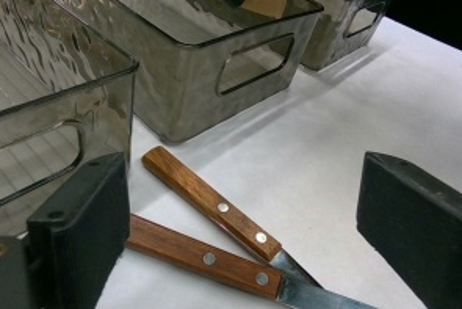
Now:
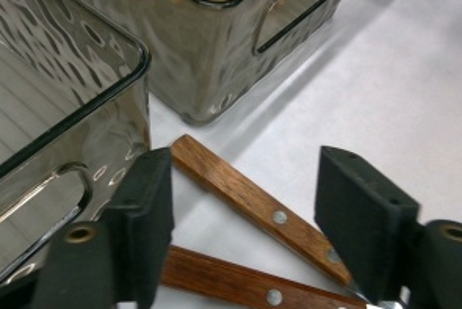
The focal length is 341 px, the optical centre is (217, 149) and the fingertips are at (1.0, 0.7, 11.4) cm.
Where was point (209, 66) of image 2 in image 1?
[180, 93]
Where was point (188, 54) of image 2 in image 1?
[167, 83]
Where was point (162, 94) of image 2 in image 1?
[147, 119]
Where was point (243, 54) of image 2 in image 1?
[208, 91]
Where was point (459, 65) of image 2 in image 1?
[385, 131]
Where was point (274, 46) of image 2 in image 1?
[235, 93]
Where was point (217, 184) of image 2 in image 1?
[178, 180]
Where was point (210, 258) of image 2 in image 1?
[164, 227]
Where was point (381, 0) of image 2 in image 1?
[329, 82]
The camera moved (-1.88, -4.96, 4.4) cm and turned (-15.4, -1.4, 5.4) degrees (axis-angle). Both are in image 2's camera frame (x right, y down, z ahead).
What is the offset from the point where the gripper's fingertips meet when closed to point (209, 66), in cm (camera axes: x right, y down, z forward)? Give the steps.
Match in image 1: (180, 93)
Lens distortion: small
Corrected for the turn = (180, 93) rotated by (15.4, 1.4, -5.4) degrees = (176, -4)
Disparity in y = -4 - 66 = -70 px
Pixels from centre = -4 - 149 = -153 px
Depth = (focal length * move down - pixels from centre * move ahead) / disparity = (341 * (-4.96) - (-153) * 4.4) / (-70) = (-1691.36 - (-673.2)) / (-70) = -1018.16 / (-70) = 14.5 cm
Right of the camera = (x - centre x) * depth / focal length = (209 - 217) * 14.5 / 341 = -0.3 cm
Down from the camera = (y - centre y) * depth / focal length = (66 - 149) * 14.5 / 341 = -3.5 cm
Offset = (right, down, depth) - fingertips = (-0.3, -3.5, 14.5) - (1.0, 0.7, 11.4) = (-1.3, -4.2, 3.1) cm
Is that point where the fingertips would close? no
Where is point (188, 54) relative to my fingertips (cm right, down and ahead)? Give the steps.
Match in image 1: (167, 83)
Lens distortion: small
Corrected for the turn = (167, 83) rotated by (15.4, 1.4, -5.4) degrees = (160, -14)
Disparity in y = -14 - 54 = -68 px
Pixels from centre = -14 - 149 = -163 px
Depth = (focal length * move down - pixels from centre * move ahead) / disparity = (341 * (-4.96) - (-163) * 4.4) / (-68) = (-1691.36 - (-717.2)) / (-68) = -974.16 / (-68) = 14.3 cm
Right of the camera = (x - centre x) * depth / focal length = (188 - 217) * 14.3 / 341 = -1.2 cm
Down from the camera = (y - centre y) * depth / focal length = (54 - 149) * 14.3 / 341 = -4.0 cm
Offset = (right, down, depth) - fingertips = (-1.2, -4.0, 14.3) - (1.0, 0.7, 11.4) = (-2.2, -4.7, 2.9) cm
Is that point where the fingertips would close? no
